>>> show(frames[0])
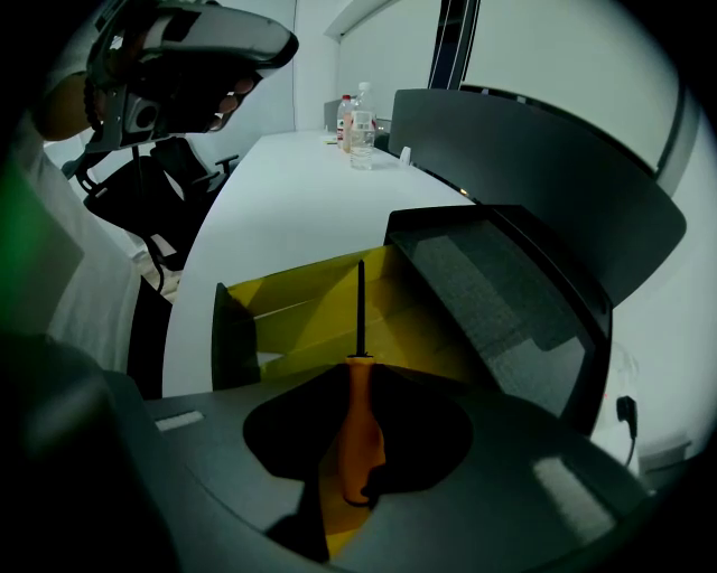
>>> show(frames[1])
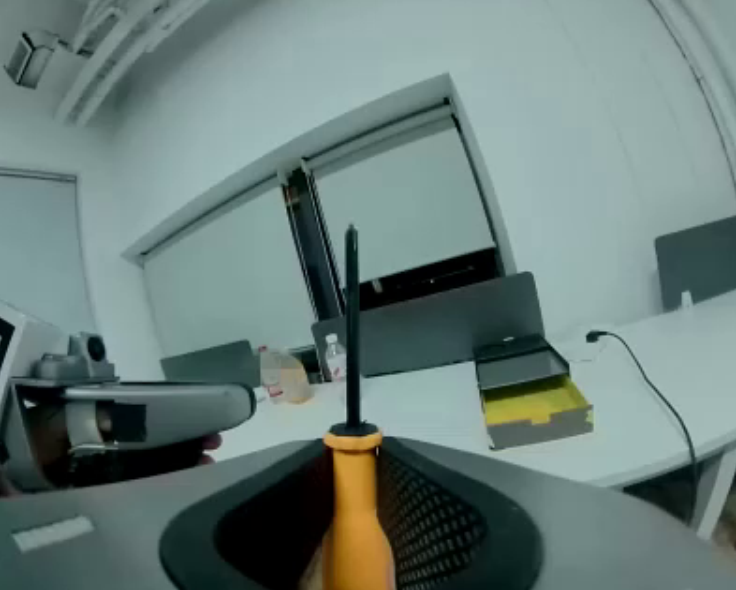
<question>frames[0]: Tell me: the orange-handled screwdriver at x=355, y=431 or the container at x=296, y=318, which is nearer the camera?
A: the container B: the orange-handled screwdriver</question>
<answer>B</answer>
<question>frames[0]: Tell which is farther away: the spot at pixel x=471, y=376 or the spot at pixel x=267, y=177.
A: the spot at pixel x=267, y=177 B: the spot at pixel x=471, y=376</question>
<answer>A</answer>
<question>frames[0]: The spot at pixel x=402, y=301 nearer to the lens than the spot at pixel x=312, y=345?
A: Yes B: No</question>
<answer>B</answer>
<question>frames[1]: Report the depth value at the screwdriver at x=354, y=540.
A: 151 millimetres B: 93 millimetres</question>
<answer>B</answer>
